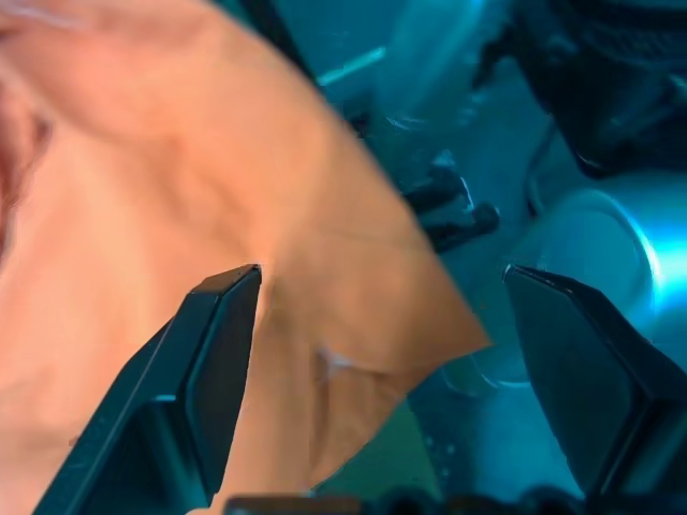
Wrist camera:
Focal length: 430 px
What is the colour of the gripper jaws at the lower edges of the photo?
Black or very dark
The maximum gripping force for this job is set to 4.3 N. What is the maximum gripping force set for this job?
4.3 N
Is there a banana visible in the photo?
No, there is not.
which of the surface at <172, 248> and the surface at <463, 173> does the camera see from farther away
surface at <463, 173>
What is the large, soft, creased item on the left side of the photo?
It appears to be a piece of fabric.
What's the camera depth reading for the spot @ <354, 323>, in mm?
125
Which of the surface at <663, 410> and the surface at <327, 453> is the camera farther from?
surface at <327, 453>
